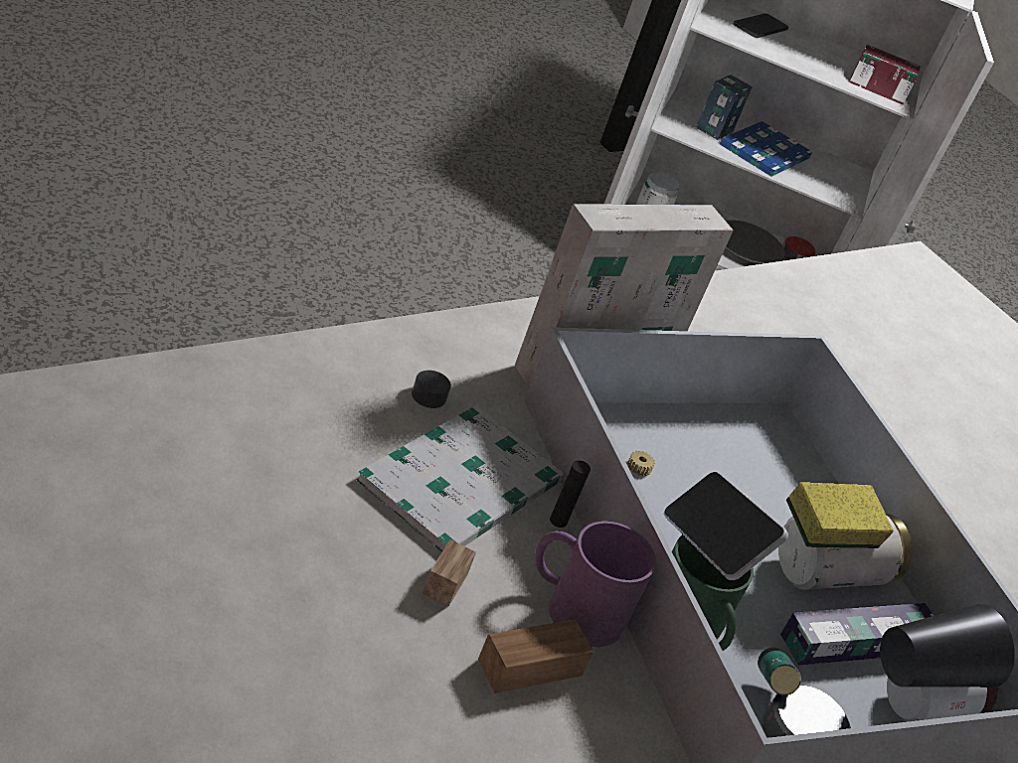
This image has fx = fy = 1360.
- Need depth of the gear seen at (640,463) from the camera.
- 5.4 feet
- Need depth of the block seen at (448,572) from the camera.
- 4.6 feet
- Need depth of the surface at (12,412) from the camera.
- 4.8 feet
- Need depth of the surface at (524,3) from the camera.
- 14.2 feet
- Need depth of the cup seen at (949,650) from the camera.
- 4.5 feet
- Need depth of the mug seen at (593,589) from the camera.
- 4.5 feet
- Guess how far the surface at (971,340) is from the lens.
- 7.1 feet
